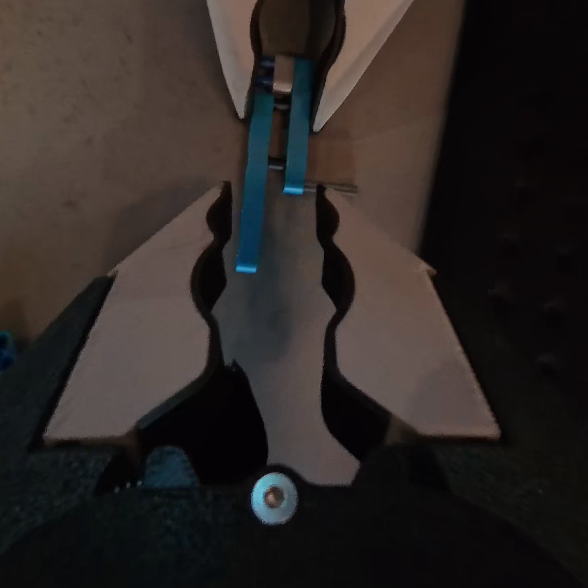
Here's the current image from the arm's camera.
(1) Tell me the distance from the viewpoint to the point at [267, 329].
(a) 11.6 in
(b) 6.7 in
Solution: (b)
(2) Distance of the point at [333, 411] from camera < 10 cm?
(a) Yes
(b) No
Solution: (a)
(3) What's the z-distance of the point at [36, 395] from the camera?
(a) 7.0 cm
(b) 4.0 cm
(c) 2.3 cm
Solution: (a)
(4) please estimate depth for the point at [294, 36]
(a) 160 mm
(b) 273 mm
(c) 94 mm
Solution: (a)
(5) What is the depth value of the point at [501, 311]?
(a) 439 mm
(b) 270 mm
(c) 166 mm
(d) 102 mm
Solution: (c)
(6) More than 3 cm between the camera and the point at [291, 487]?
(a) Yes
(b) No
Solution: (a)
